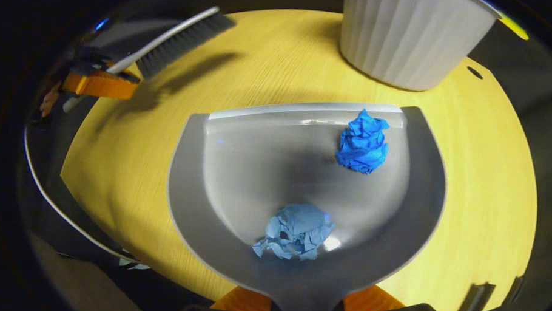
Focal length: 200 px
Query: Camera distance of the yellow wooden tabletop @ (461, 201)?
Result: It's 124 mm away.
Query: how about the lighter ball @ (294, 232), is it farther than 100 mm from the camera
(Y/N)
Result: Y.
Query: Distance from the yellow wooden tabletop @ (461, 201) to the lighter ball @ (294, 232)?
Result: Roughly 177 mm in a straight line.
